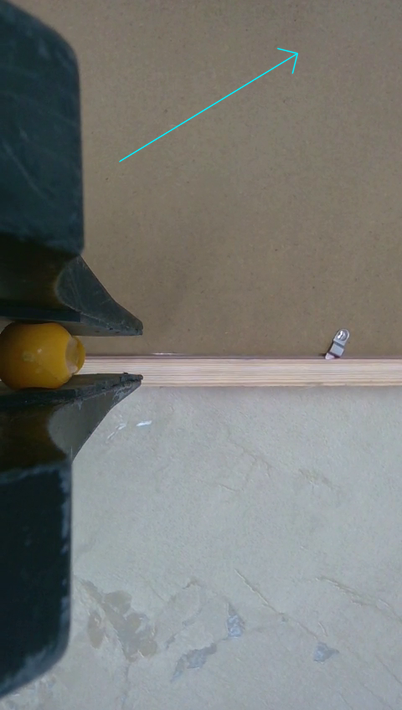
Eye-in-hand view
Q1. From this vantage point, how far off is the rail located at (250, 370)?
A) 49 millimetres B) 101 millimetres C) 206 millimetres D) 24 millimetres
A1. C)

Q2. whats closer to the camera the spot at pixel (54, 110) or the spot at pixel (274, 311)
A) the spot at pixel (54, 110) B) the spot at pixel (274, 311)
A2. A)

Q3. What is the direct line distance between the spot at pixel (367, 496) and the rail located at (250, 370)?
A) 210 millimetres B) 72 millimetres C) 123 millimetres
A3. C)

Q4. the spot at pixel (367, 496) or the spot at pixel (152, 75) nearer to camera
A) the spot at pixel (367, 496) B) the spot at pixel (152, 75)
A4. B)

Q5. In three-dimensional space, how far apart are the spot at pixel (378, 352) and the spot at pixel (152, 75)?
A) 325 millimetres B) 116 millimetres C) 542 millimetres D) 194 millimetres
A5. D)

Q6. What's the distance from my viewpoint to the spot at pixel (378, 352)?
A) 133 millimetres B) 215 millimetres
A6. B)

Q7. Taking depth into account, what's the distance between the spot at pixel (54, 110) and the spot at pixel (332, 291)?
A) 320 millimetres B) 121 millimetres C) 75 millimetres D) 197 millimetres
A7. D)

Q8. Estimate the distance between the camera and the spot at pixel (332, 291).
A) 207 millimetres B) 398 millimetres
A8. A)

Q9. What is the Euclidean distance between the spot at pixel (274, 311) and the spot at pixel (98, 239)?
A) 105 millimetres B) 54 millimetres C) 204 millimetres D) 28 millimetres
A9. A)

